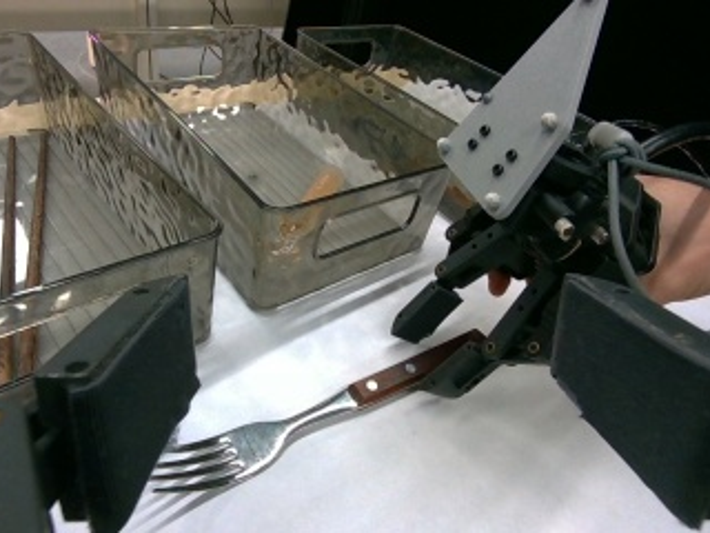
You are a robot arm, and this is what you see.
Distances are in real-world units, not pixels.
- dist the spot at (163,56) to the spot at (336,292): 26.7 cm
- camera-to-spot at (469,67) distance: 51.4 cm
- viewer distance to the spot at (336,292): 31.3 cm
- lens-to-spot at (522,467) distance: 24.7 cm
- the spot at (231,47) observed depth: 44.1 cm
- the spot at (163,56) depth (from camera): 40.8 cm
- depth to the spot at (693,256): 22.7 cm
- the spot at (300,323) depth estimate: 28.6 cm
